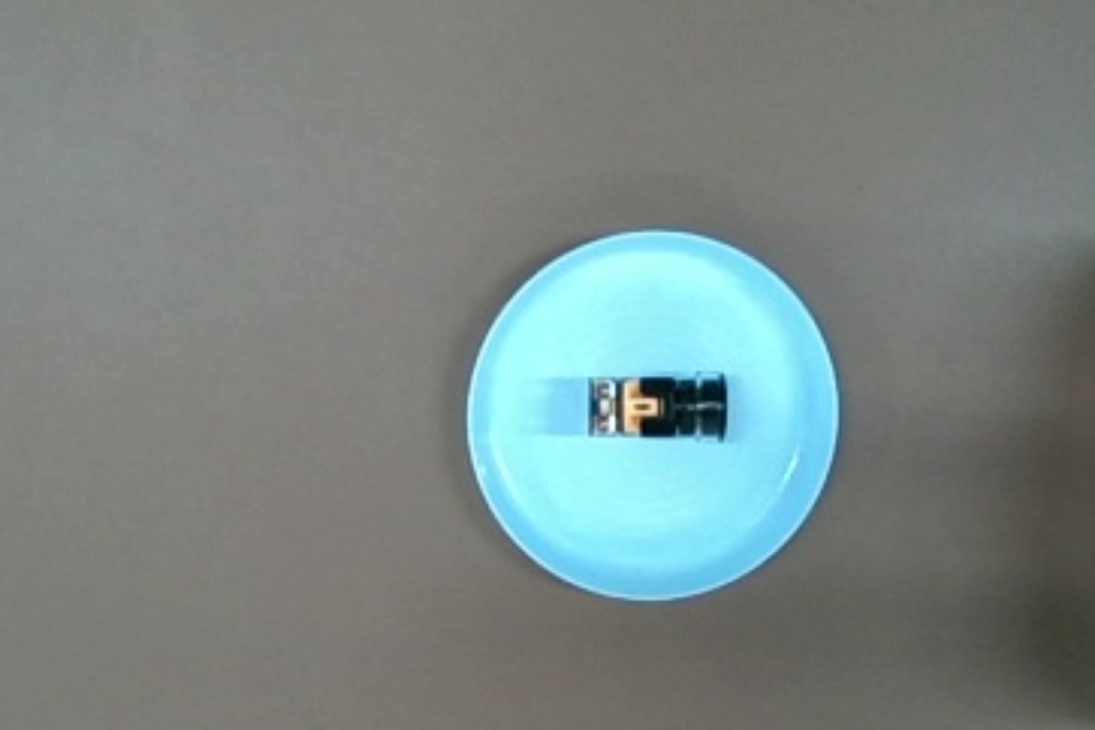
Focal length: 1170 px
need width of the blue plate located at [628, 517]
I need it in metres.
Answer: 0.186 metres
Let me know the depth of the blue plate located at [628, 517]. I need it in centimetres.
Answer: 60.9 centimetres
